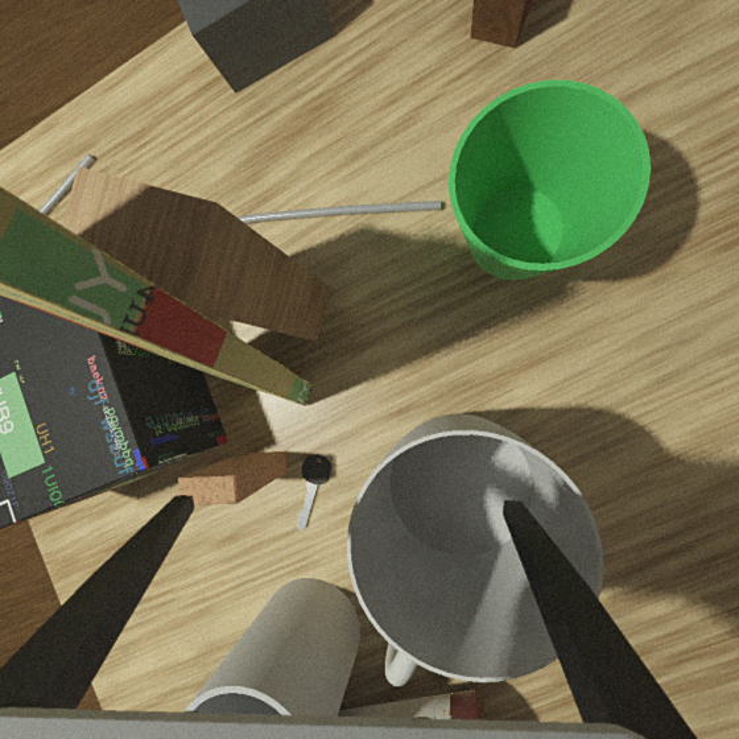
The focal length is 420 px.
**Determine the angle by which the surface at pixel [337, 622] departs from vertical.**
about 0 degrees

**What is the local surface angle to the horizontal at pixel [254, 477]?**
about 90 degrees

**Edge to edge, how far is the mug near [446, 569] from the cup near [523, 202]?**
about 7 cm

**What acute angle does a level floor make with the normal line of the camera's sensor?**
about 80 degrees

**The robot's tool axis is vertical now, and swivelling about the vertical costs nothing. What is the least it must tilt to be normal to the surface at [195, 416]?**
about 90 degrees

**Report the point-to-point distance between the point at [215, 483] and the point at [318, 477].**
about 8 cm

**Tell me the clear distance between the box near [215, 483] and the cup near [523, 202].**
about 17 cm

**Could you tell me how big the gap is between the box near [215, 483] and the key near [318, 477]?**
about 1 cm

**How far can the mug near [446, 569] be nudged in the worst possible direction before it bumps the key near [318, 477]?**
about 4 cm

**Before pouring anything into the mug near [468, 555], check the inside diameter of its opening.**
about 10 cm

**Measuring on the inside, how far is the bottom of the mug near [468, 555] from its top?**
about 10 cm

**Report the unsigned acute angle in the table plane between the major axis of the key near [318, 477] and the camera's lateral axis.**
about 74 degrees

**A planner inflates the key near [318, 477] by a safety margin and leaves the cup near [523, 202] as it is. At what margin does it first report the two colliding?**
about 16 cm

